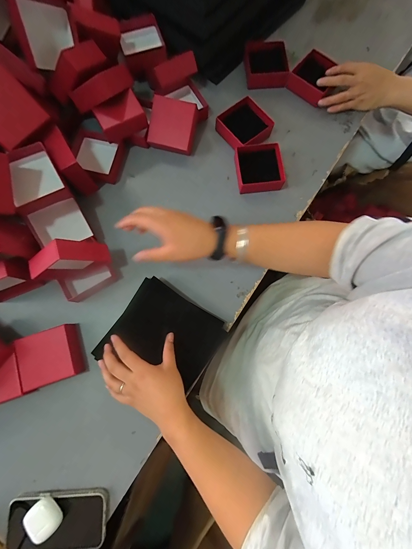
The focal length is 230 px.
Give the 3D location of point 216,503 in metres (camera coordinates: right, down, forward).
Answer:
(0.014, 0.303, 0.307)

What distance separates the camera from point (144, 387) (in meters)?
0.343

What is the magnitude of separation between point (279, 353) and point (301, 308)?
0.099 m

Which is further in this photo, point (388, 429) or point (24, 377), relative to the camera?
point (24, 377)

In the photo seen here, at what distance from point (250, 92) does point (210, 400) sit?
2.294 ft

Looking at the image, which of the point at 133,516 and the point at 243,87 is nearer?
the point at 243,87

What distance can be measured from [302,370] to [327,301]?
186mm

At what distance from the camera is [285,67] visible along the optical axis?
52.2 cm

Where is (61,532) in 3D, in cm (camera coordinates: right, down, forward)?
(-21.9, 39.2, 35.3)

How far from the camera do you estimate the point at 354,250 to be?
1.015 ft

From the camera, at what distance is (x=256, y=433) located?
1.360 ft

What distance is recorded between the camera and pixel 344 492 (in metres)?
0.193

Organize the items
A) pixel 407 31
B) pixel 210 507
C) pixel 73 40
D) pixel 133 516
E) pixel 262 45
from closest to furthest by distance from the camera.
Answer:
pixel 210 507, pixel 73 40, pixel 262 45, pixel 407 31, pixel 133 516

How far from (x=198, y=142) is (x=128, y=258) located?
0.952 ft

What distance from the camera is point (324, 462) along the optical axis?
212 millimetres

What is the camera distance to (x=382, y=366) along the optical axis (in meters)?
0.226

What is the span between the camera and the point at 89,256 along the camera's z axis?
1.198ft

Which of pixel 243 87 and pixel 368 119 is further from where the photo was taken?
pixel 368 119

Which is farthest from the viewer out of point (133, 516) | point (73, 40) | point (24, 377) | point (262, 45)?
point (133, 516)

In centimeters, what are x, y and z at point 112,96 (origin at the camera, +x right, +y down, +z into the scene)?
(-18.1, -34.2, 44.7)

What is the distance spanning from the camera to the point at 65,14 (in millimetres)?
406

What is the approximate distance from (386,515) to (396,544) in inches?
0.58

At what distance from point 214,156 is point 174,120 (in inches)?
4.06
